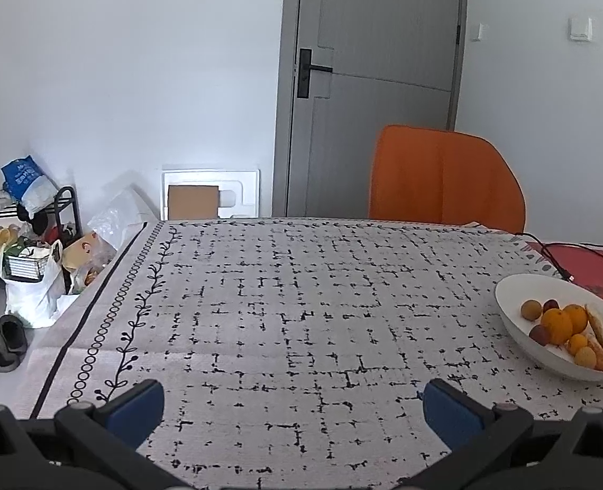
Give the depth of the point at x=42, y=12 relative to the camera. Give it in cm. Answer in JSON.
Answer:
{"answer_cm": 135.1}
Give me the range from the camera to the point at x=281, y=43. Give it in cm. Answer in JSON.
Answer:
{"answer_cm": 161.0}
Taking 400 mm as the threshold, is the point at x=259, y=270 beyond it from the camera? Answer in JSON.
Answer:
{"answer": true}
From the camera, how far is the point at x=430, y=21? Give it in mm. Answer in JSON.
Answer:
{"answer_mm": 1630}
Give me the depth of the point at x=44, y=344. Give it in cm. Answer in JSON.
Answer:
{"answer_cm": 32.4}
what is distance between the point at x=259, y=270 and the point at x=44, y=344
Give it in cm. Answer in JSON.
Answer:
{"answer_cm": 27.5}
